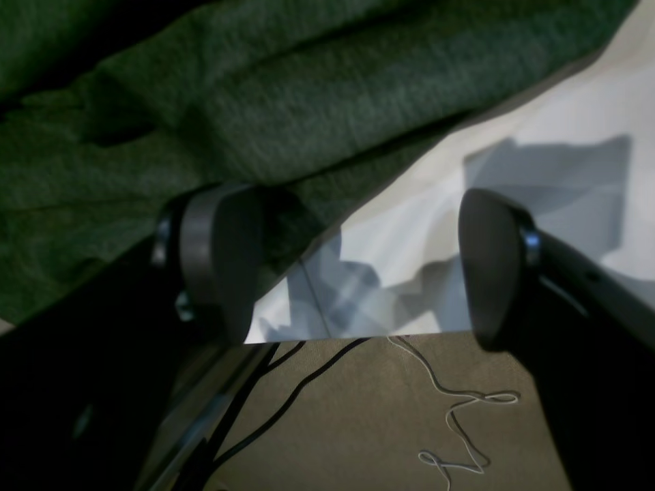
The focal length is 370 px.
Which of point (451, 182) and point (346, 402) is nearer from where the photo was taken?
point (451, 182)

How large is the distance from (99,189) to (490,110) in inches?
5.52

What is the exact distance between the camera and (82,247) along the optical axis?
16.2cm

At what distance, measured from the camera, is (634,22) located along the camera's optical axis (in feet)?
0.262

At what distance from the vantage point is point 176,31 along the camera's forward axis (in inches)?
3.92

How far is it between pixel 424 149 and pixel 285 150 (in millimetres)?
39

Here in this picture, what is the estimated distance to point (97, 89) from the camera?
0.118m

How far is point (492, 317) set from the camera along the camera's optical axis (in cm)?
8.2

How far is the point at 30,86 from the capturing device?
0.139m

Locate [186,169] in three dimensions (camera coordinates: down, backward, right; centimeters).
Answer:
(-2.7, -13.5, -4.9)

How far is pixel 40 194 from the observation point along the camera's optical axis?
0.521 feet

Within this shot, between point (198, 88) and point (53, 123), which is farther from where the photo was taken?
point (53, 123)

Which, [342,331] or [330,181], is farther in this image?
[342,331]

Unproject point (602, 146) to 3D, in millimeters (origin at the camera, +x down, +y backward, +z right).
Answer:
(-26, -92, 72)

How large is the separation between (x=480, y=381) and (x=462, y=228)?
1.039 meters

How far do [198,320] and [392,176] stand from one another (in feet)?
0.223

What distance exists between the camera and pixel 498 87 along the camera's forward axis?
0.083 m

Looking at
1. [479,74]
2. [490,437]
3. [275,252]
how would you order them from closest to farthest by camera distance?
[479,74], [275,252], [490,437]

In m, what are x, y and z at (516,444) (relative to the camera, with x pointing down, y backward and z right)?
(0.582, -1.048, 0.552)

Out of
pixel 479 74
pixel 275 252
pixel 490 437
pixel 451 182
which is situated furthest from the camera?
pixel 490 437

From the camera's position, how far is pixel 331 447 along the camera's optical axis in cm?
134.3

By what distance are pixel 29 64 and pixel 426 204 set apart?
138 mm

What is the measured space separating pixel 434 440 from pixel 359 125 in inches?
50.51
